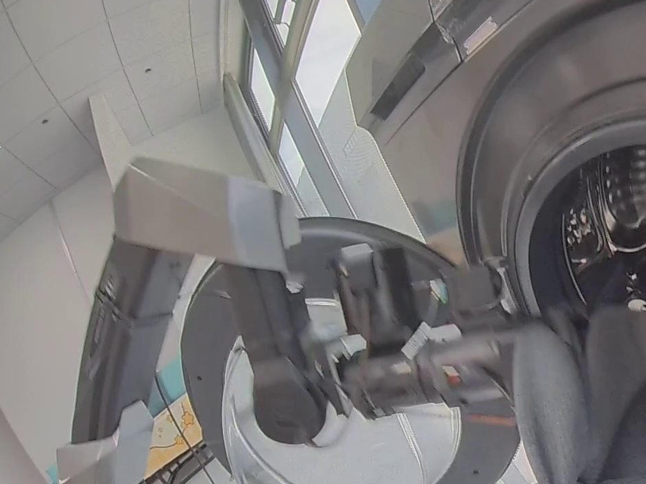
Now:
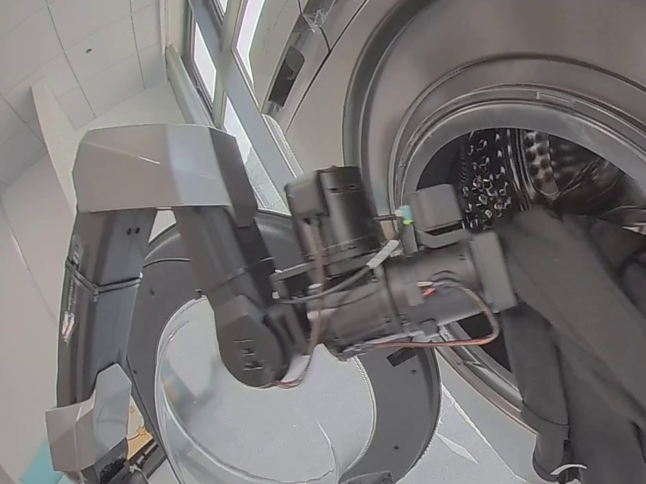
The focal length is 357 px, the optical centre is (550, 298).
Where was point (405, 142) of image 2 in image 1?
[536, 157]
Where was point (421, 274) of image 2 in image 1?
moved
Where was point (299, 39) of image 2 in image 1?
[423, 48]
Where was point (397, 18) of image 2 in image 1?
[550, 31]
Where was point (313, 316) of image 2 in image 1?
moved
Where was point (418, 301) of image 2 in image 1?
moved
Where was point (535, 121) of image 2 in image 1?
out of view
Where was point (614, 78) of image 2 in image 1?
out of view
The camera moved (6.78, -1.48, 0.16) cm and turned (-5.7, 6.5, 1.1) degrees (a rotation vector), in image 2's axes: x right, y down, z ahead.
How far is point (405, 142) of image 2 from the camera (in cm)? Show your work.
Match in image 1: (536, 157)
Lens distortion: too large to triangulate
Depth by eye ~ 24.7 cm
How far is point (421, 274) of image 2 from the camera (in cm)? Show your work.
Match in image 1: it moved, so can't triangulate
Depth by eye ~ 20.1 cm
